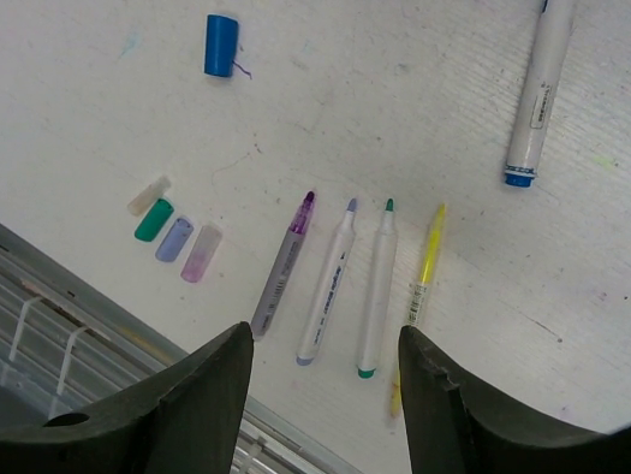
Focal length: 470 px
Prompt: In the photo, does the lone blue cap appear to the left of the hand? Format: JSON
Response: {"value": true}

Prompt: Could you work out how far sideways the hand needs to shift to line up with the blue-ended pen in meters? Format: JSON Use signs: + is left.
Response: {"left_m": -0.101}

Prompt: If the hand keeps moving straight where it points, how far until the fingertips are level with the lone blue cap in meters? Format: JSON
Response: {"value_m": 0.187}

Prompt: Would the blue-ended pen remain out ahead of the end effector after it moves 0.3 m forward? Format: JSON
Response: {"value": false}

